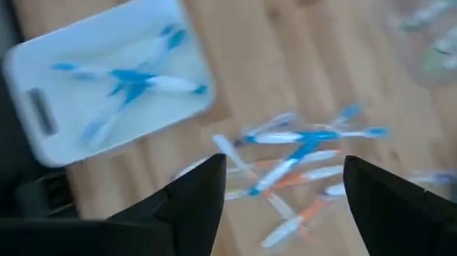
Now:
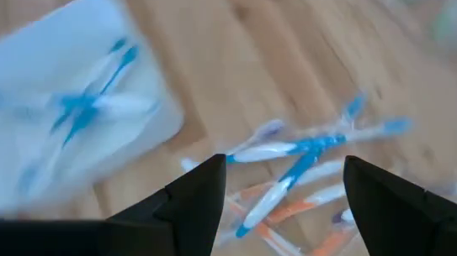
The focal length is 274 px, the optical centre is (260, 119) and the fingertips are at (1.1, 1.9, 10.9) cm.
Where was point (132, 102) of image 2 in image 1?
[180, 83]
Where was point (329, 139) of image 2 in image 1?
[327, 134]
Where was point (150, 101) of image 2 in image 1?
[195, 84]
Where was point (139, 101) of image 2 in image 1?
[186, 83]
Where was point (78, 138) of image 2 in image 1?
[132, 106]
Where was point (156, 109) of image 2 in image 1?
[200, 91]
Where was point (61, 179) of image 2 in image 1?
[116, 136]
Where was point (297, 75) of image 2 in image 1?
[310, 79]
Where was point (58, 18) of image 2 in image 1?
[126, 8]
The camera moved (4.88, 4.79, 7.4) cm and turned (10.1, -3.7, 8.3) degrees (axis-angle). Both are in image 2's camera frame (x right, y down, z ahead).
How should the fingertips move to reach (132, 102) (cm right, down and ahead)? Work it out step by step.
Same point in image 1: (180, 83)
Lens distortion: small
Corrected for the turn = (180, 83) rotated by (-10.1, 3.7, -8.3) degrees = (198, 142)
Shift in x = 198 - 132 = 66 px
Pixels from centre = 198 - 260 = -62 px
Depth = (focal length × move right - pixels from centre × move ahead) / shift = (274 × 4.88 - (-62) × 7.4) / 66 = (1337.12 - (-458.8)) / 66 = 1795.92 / 66 = 27.2 cm
Right of the camera = (x - centre x) × depth / focal length = (132 - 260) × 27.2 / 274 = -12.7 cm
Down from the camera = (y - centre y) × depth / focal length = (102 - 119) × 27.2 / 274 = -1.7 cm
Offset = (right, down, depth) - fingertips = (-12.7, -1.7, 27.2) - (1.1, 1.9, 10.9) = (-13.8, -3.6, 16.3) cm
Would closing now pinch that exact spot? no
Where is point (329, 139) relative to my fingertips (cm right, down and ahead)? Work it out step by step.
Same point in image 1: (327, 134)
Lens distortion: small
Corrected for the turn = (327, 134) rotated by (-10.1, 3.7, -8.3) degrees = (353, 172)
Shift in y = 172 - 139 = 33 px
Pixels from centre = 172 - 119 = 53 px
Depth = (focal length × move down - pixels from centre × move ahead) / shift = (274 × 4.79 - 53 × 7.4) / 33 = (1312.46 - 392.2) / 33 = 920.26 / 33 = 27.9 cm
Right of the camera = (x - centre x) × depth / focal length = (329 - 260) × 27.9 / 274 = 7.0 cm
Down from the camera = (y - centre y) × depth / focal length = (139 - 119) × 27.9 / 274 = 2.0 cm
Offset = (right, down, depth) - fingertips = (7.0, 2.0, 27.9) - (1.1, 1.9, 10.9) = (5.9, 0.1, 17.0) cm
Would closing now pinch that exact spot? no
